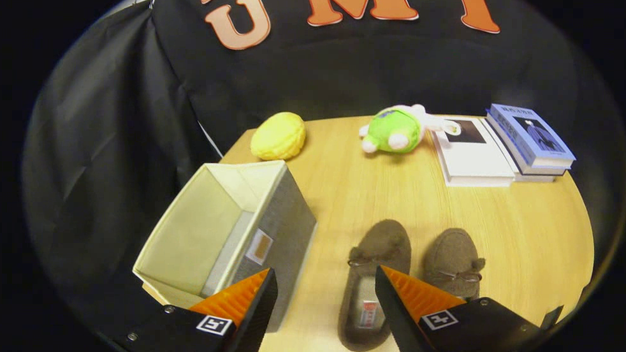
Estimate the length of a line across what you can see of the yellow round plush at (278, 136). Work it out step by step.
Physical size: about 15.4 cm
Edge pixels: (251, 137), (306, 135)
Size in the image = sqrt((306 - 251)^2 + (137 - 135)^2) = 55 px
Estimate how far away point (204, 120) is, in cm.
90.0
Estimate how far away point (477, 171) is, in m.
0.347
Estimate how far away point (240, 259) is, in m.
0.180
